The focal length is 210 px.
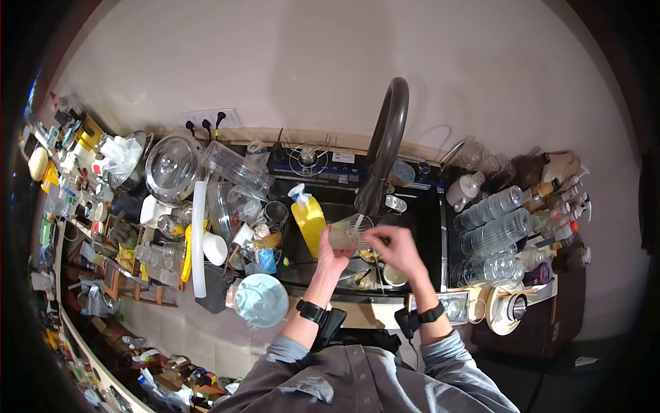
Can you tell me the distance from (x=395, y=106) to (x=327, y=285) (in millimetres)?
355

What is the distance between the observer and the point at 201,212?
495 mm

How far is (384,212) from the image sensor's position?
59.7 centimetres

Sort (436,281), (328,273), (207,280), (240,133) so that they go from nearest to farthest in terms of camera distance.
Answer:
(328,273) → (207,280) → (436,281) → (240,133)

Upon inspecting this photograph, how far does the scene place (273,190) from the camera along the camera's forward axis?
65.0cm

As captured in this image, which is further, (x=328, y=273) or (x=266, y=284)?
(x=266, y=284)

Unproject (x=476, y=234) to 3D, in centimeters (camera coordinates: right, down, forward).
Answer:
(39.5, 9.4, 48.8)

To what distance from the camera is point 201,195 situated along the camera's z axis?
499 millimetres

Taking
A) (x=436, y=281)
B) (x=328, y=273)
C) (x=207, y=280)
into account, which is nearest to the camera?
(x=328, y=273)

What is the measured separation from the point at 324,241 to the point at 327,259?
0.050 meters

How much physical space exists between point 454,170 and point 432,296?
0.459 meters

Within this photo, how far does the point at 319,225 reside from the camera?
2.011 feet

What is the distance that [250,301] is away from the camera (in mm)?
462

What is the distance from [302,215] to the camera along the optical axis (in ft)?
1.955

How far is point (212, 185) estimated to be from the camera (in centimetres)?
52.7

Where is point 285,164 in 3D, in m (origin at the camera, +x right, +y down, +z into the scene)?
(-0.146, -0.108, 0.615)

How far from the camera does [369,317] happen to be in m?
0.502

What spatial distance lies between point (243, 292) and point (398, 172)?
540mm

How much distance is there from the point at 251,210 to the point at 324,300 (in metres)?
0.351

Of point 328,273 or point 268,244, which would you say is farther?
point 268,244

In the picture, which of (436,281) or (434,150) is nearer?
(436,281)

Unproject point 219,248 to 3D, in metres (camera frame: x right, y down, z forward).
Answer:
(-0.291, 0.119, 0.469)

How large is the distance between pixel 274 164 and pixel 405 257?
0.452 m
